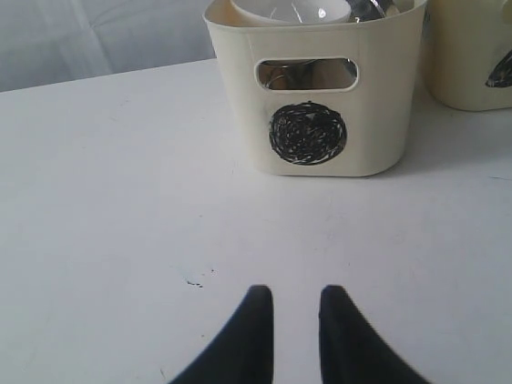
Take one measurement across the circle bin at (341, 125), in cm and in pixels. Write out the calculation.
Physical span ~ 15.7 cm
Edge pixels: (225, 88), (413, 88)
Span in pixels = 413 - 225 = 188 px
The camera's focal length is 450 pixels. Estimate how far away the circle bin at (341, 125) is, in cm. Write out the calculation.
Distance from the camera = focal length * physical span / span in pixels = 450 * 15.7 / 188 = 37.6 cm
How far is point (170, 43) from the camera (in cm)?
72.8
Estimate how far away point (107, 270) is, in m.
0.355
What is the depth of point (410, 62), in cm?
35.5
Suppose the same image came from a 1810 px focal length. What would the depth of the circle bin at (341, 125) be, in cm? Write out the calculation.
Distance from the camera = focal length * physical span / span in pixels = 1810 * 15.7 / 188 = 151.2 cm
